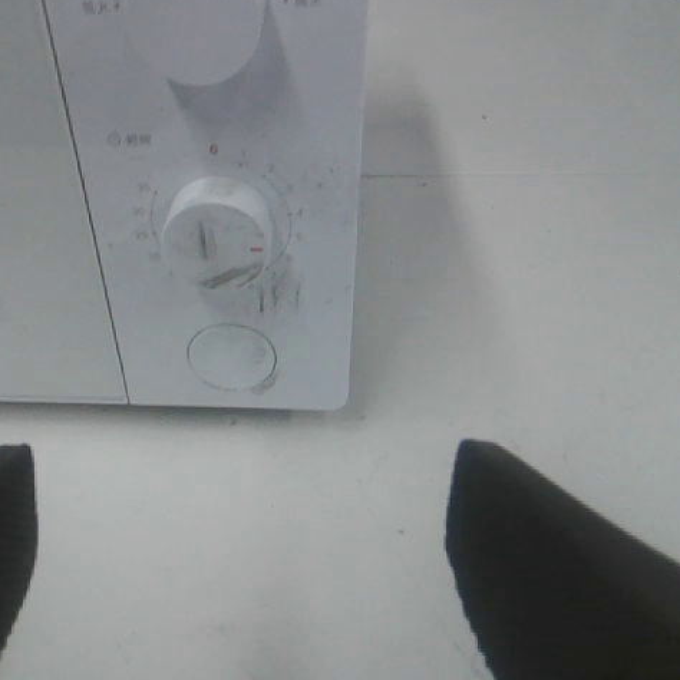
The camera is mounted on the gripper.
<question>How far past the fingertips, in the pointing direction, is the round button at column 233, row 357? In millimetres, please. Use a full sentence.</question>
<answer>In the pointing direction, the distance still to close between the jaws and the round button at column 233, row 357 is 161 mm.</answer>
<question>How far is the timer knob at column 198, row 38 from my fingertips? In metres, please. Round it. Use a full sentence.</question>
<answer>The timer knob at column 198, row 38 sits 0.13 m from the gripper's fingertips.</answer>
